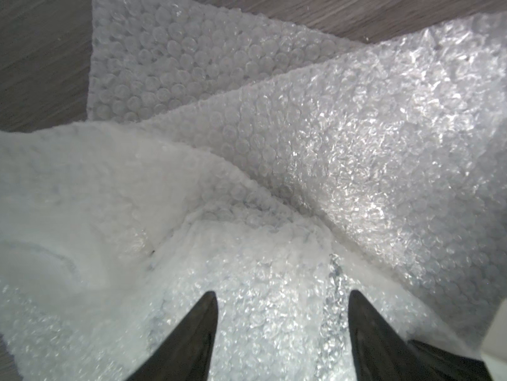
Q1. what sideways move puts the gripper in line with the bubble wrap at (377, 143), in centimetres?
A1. The side offset from the fingertips to the bubble wrap at (377, 143) works out to 6.5 cm to the right.

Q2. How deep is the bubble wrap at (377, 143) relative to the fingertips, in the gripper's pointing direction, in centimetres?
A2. The approach-axis offset between the TCP and the bubble wrap at (377, 143) is 6.9 cm.

